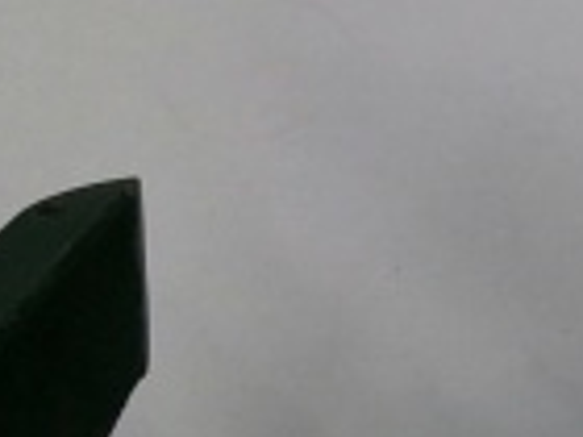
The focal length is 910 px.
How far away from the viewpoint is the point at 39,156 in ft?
0.594

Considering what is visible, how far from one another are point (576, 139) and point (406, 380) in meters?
0.054

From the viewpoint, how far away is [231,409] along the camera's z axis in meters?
0.141

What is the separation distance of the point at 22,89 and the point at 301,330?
0.086 meters

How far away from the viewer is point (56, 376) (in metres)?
0.078

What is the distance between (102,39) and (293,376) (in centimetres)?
9.3

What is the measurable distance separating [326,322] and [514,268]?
0.031 meters

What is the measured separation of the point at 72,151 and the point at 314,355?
6.8 cm

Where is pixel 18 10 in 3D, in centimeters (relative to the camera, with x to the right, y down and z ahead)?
(-6.1, -4.7, 20.9)

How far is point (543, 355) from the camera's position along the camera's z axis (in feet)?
0.441

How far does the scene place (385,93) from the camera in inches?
6.75

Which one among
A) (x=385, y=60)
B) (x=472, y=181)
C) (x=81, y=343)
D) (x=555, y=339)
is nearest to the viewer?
(x=81, y=343)

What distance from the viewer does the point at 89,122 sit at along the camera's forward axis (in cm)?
18.3

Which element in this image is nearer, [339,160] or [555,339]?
[555,339]

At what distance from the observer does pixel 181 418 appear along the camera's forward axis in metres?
0.142

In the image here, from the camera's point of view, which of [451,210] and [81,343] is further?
[451,210]

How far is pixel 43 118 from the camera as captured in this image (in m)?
0.186

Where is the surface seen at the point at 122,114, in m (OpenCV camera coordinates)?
(-0.033, -0.021, 0.183)

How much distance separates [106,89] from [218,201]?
0.041 meters

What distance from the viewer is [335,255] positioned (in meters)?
0.153

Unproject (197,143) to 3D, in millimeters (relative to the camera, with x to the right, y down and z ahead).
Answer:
(-17, -14, 174)

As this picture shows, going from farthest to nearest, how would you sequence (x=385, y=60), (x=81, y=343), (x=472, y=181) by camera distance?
(x=385, y=60) → (x=472, y=181) → (x=81, y=343)

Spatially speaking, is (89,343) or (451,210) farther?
(451,210)
